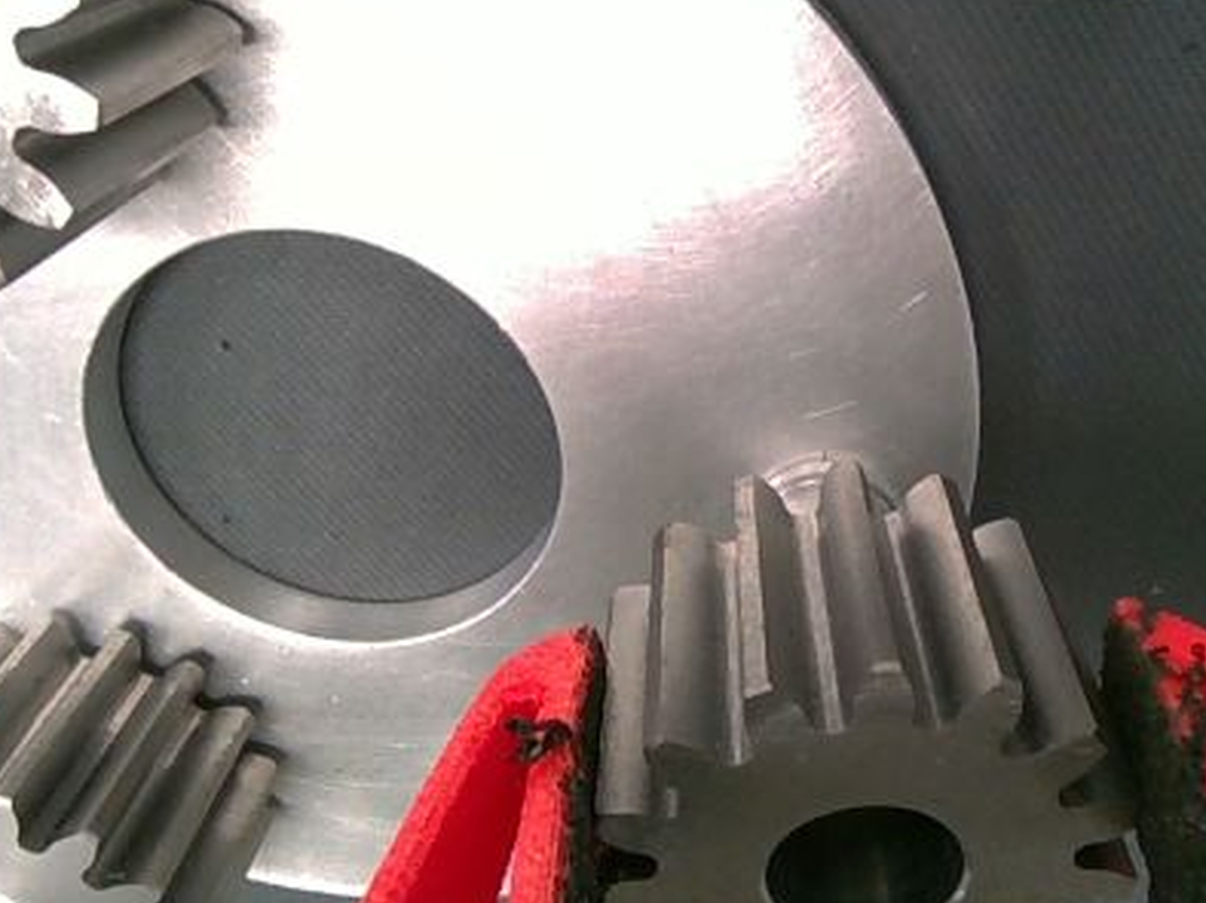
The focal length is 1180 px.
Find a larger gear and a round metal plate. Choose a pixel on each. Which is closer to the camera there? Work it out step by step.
Larger gear: at (858, 782), depth ≈ 8.2 cm
Round metal plate: at (528, 74), depth ≈ 10.5 cm
Compare the depths: 8.2 < 10.5
Answer: larger gear
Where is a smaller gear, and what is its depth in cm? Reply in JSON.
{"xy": [16, 870], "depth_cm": 11.3}
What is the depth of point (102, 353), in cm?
12.0
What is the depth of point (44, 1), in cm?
7.7
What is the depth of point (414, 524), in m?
0.14
